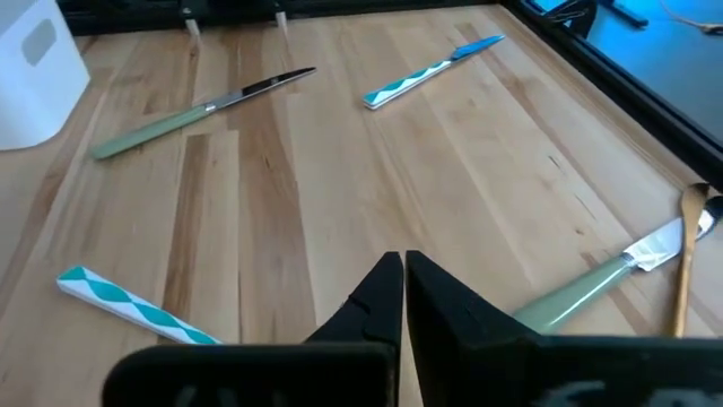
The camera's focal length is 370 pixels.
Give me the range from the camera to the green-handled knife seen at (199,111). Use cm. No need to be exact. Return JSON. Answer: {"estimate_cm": 33}
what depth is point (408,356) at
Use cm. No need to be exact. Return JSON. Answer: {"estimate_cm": 20}
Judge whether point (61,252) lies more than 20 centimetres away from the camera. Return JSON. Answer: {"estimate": true}
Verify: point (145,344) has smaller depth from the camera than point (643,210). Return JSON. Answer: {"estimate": true}
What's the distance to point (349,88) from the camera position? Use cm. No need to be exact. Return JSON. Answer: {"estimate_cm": 37}
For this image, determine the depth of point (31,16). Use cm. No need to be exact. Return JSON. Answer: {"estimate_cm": 29}
